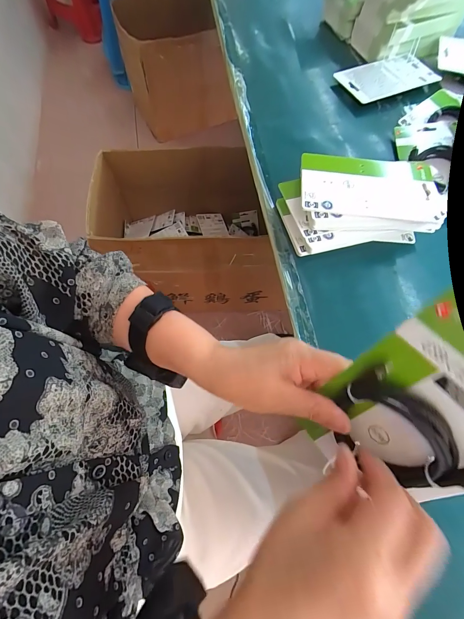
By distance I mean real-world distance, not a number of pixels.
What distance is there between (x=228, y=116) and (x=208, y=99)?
15.6cm

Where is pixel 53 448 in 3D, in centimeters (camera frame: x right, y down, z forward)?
(-12.2, 9.5, 19.8)

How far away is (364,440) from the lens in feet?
0.744

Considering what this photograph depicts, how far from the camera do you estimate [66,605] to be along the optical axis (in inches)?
7.20

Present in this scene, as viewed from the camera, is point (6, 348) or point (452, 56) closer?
point (6, 348)

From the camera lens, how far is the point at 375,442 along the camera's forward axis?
0.221m

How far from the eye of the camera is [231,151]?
2.836ft

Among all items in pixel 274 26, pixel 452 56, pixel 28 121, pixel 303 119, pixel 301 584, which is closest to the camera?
pixel 301 584

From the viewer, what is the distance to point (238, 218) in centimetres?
114.7

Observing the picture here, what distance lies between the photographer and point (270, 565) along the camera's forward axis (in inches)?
6.60

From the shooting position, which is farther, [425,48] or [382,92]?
[425,48]

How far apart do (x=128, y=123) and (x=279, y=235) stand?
1742 mm

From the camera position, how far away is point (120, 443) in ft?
0.886

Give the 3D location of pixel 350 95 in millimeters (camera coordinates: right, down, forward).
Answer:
(227, -411, 556)

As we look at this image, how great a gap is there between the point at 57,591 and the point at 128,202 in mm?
1025

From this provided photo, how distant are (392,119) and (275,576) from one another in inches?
26.98

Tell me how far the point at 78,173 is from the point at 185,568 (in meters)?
2.165

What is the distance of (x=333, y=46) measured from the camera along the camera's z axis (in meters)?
0.675

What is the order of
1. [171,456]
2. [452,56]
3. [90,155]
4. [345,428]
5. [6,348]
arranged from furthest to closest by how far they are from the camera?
[90,155] > [452,56] > [171,456] > [345,428] > [6,348]

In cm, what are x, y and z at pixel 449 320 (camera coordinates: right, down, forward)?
(11.6, 0.6, 15.4)

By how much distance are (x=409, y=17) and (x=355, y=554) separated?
2.670ft

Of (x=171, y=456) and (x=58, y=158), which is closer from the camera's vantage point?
(x=171, y=456)

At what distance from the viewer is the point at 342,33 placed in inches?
25.64
